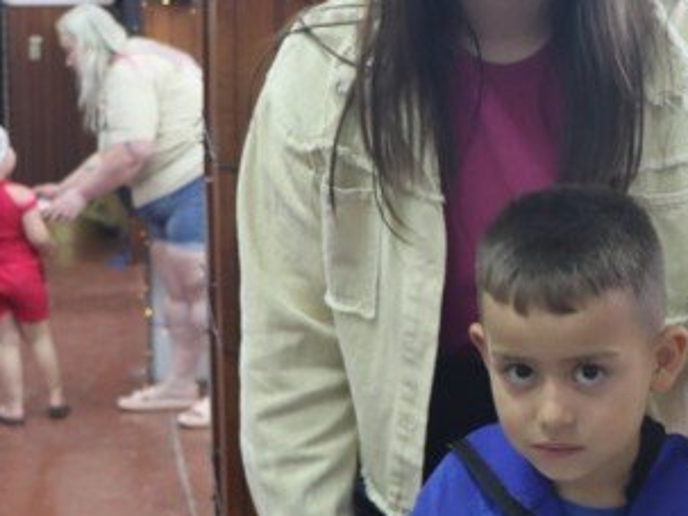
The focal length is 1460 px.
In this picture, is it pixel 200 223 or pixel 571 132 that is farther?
pixel 200 223

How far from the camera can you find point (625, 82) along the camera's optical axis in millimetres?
1378

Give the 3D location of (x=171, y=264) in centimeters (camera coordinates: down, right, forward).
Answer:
(2, -63, 561)

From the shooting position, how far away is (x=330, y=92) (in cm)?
144

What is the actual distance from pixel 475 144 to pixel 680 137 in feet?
0.67

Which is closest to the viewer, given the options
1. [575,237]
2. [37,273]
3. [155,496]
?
[575,237]

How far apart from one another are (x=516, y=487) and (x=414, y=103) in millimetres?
381

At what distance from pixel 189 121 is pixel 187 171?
240mm

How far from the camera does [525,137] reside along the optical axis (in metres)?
1.45

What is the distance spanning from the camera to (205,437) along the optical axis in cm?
555

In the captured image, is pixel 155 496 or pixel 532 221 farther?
pixel 155 496

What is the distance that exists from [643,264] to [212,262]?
134 centimetres

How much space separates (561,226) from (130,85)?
446cm

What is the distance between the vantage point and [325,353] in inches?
58.6

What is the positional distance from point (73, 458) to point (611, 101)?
4169 millimetres

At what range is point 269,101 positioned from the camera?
1486mm

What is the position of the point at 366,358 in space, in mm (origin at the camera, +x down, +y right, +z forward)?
(98, 23, 1443)

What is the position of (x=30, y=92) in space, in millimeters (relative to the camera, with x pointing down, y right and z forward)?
(-1440, -2680, 13187)

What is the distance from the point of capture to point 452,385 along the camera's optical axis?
1480 mm

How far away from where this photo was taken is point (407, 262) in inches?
55.7

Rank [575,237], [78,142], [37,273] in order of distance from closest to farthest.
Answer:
[575,237] < [37,273] < [78,142]

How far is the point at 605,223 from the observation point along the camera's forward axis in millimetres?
1279

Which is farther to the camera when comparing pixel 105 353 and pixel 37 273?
pixel 105 353
